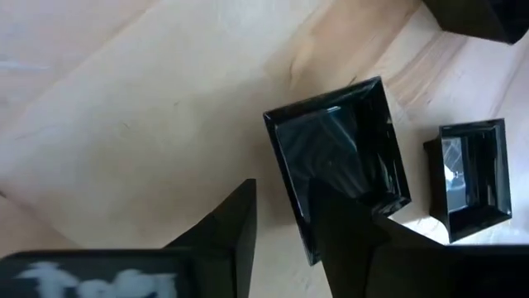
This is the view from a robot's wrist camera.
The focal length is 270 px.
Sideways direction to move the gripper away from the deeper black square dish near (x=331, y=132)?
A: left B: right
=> A: left
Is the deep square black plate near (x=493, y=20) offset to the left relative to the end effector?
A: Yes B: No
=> B: No
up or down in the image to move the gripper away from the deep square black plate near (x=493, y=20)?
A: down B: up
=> A: down
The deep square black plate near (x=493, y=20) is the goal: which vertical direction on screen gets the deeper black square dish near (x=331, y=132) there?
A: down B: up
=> B: up
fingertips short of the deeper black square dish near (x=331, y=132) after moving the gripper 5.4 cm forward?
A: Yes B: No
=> B: No
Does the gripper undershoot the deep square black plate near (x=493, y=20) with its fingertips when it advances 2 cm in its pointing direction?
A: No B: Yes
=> B: Yes
